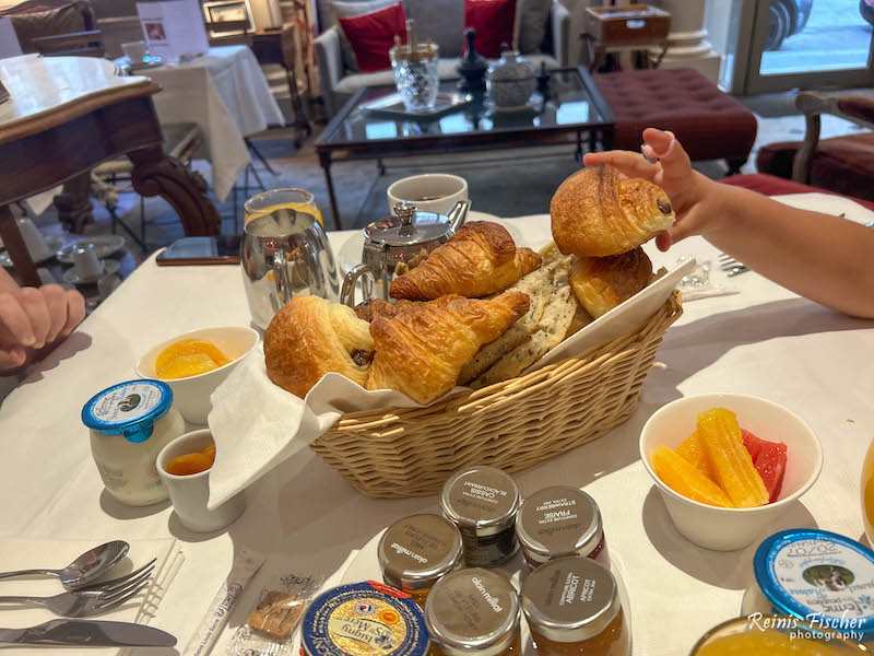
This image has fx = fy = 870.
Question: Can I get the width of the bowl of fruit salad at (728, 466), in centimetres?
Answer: 12.0 cm

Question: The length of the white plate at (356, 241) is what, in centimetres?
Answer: 19.9 cm

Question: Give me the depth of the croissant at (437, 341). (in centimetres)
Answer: 58.3 cm

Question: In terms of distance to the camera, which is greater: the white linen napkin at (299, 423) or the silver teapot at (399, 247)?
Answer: The silver teapot

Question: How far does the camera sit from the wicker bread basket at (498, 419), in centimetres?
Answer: 61.4 cm

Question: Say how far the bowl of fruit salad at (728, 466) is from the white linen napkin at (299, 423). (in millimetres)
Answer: 283 mm

